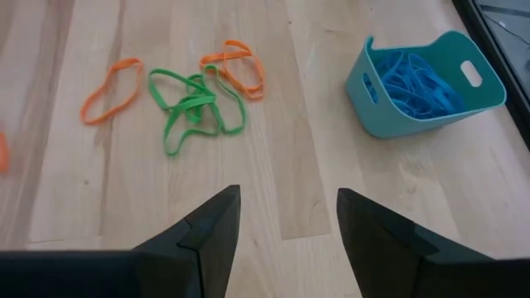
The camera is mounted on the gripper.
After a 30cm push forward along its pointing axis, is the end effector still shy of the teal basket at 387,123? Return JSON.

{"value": false}

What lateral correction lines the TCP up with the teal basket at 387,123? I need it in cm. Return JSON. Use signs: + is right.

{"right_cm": 10.7}

